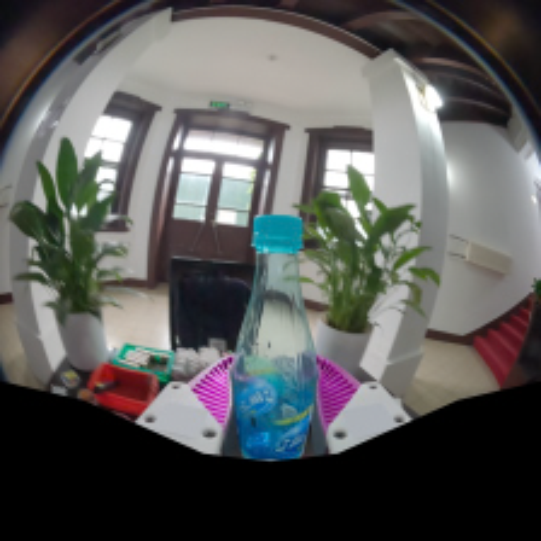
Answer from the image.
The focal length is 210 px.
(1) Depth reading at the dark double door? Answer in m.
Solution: approx. 3.24 m
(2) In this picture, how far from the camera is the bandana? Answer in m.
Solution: not found
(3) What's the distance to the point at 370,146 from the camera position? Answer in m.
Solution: approx. 2.46 m
